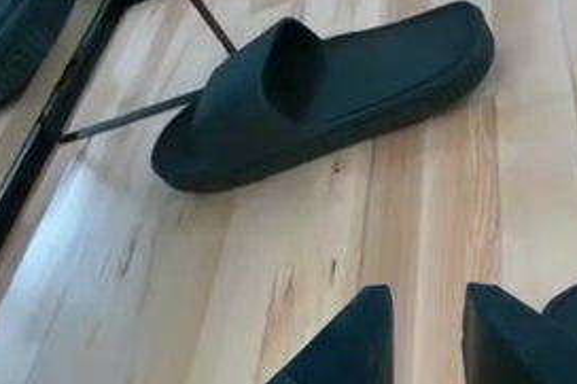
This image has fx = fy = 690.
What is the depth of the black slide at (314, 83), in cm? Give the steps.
True size ≈ 24.3 cm
Edges: (157, 141), (484, 21)
Size in pixels = √((484 - 157)² + (141 - 21)²) = 348 px
Distance from the camera = focal length × true size / size in pixels = 690 × 24.3 / 348 = 48.2 cm
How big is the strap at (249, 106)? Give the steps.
True size ≈ 10.2 cm
Edges: (198, 144), (319, 56)
Size in pixels = √((319 - 198)² + (144 - 56)²) = 150 px
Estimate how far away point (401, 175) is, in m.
0.40
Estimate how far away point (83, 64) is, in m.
0.68
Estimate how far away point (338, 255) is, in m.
0.38
